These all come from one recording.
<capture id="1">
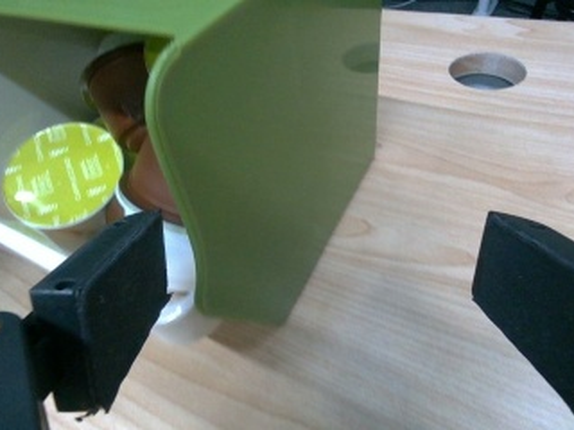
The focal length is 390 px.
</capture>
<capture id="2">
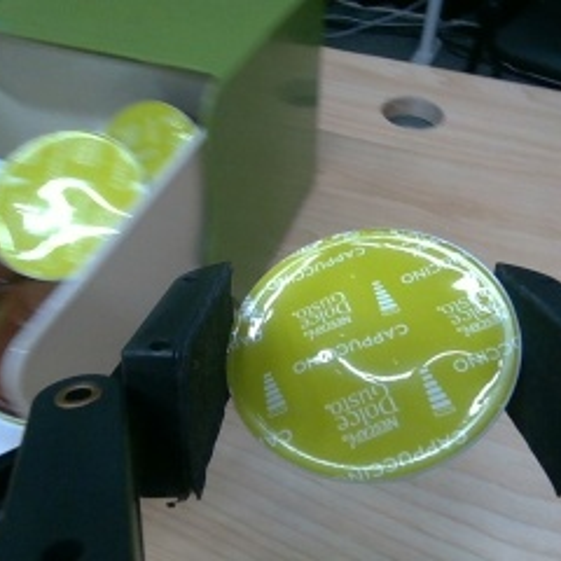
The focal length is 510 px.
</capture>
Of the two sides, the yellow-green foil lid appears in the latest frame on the right.
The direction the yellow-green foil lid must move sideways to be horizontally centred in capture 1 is right.
